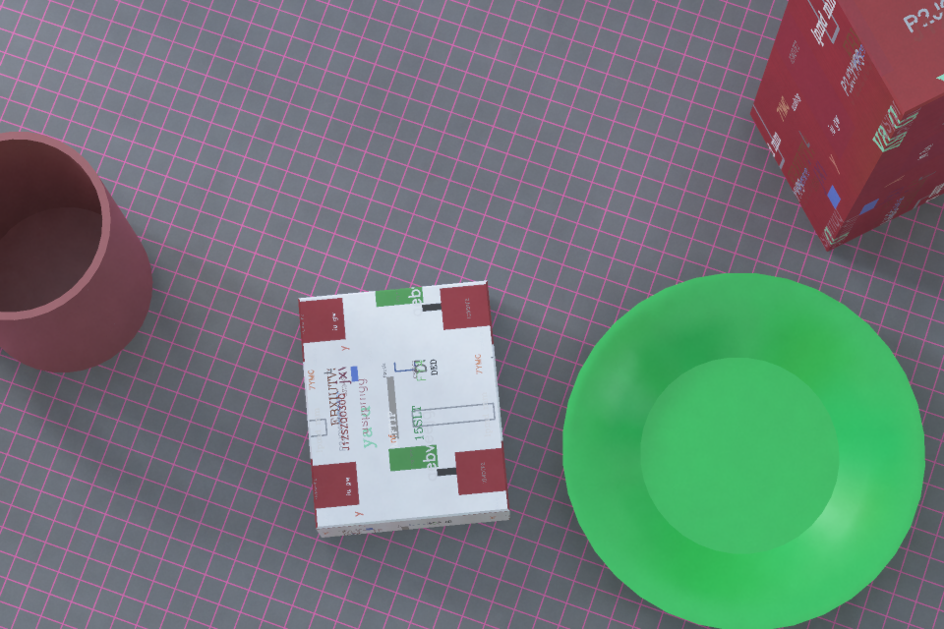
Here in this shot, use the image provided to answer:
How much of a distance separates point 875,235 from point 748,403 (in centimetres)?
8.9

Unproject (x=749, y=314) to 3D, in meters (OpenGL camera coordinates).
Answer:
(0.112, 0.000, -0.908)

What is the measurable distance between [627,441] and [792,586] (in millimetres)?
86

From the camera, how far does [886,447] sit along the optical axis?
2.935 ft

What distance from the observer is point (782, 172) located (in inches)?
36.77

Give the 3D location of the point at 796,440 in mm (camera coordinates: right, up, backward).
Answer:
(130, -51, -905)

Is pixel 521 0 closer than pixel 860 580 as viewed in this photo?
No

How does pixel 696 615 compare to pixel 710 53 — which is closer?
pixel 696 615

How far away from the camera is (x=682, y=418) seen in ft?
2.980

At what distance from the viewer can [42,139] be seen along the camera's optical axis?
0.838 m

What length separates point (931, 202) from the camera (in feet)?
3.051

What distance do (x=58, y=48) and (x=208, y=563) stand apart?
0.227m

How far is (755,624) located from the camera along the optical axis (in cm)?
87.5

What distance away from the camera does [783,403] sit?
90.9 centimetres

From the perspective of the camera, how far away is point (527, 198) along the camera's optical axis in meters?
0.933

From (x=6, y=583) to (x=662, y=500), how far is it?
10.38 inches
